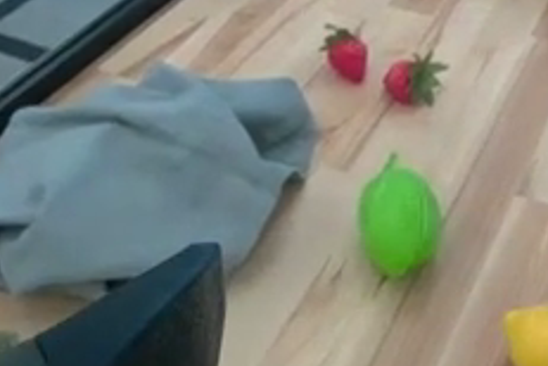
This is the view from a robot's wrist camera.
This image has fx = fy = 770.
For the bright green toy veg @ <397, 205>, the width is 1.9 inches.
A string stretched from the grey cloth @ <138, 174> to the bright green toy veg @ <397, 205> would measure 6.1 inches.
